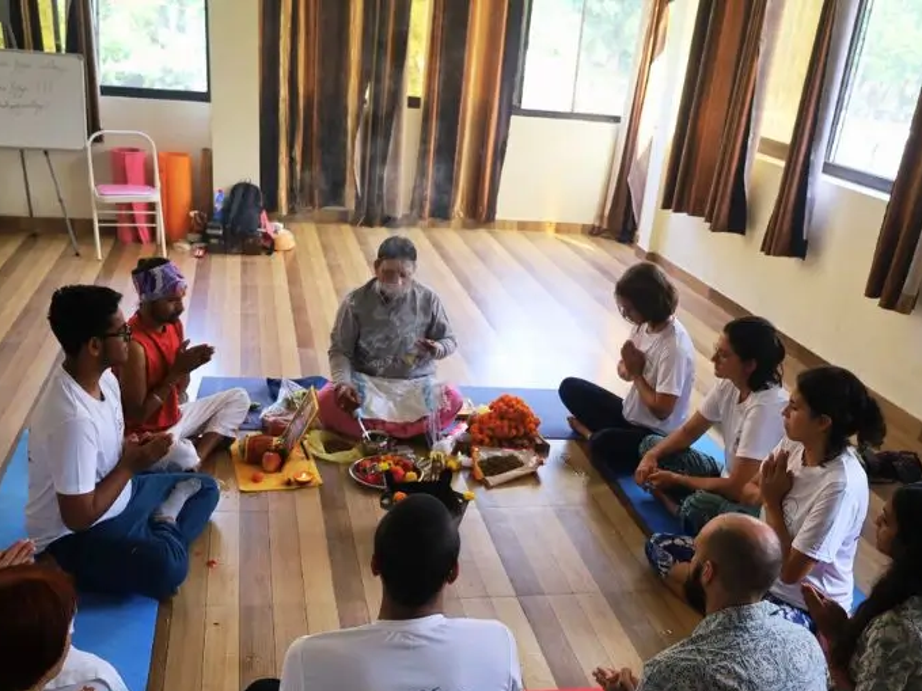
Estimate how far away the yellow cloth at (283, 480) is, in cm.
351.0
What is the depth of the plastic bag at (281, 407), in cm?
387.9
